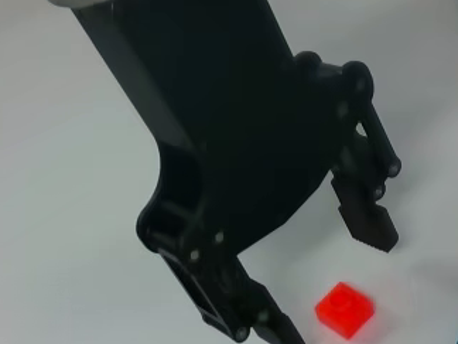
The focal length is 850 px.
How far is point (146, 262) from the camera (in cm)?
38.3
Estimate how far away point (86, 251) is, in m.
0.400
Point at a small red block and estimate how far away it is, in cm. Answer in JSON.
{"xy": [347, 309], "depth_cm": 32.3}
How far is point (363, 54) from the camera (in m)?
0.410
